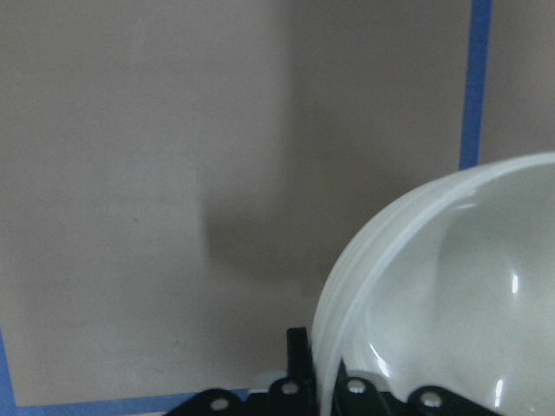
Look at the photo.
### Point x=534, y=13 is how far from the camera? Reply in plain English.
Estimated at 18.8 cm.

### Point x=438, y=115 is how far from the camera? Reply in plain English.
Estimated at 19.4 cm.

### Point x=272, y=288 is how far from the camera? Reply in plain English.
Estimated at 20.3 cm.

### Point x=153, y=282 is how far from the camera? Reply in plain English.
Estimated at 19.6 cm.

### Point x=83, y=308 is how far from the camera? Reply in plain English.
Estimated at 19.5 cm.

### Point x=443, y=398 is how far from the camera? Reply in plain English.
Estimated at 10.5 cm.

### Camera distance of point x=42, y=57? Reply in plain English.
17.1 cm, roughly.

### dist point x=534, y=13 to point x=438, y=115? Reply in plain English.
Roughly 6.5 cm.

